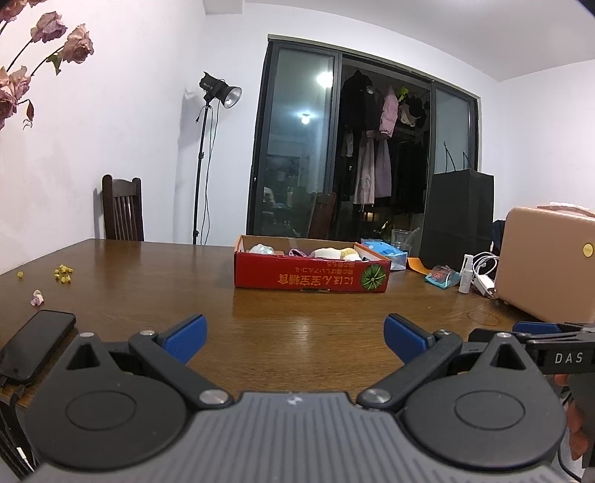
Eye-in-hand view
Operator: Of the two, the red cardboard box near (311, 279) and the spot at pixel (209, 146), which one is farther back?
Robot: spot at pixel (209, 146)
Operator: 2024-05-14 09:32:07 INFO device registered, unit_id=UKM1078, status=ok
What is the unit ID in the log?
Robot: UKM1078
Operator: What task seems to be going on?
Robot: Possibly sorting items on a table
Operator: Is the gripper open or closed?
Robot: Open
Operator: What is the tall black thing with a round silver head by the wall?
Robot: It is a lamp on a stand.
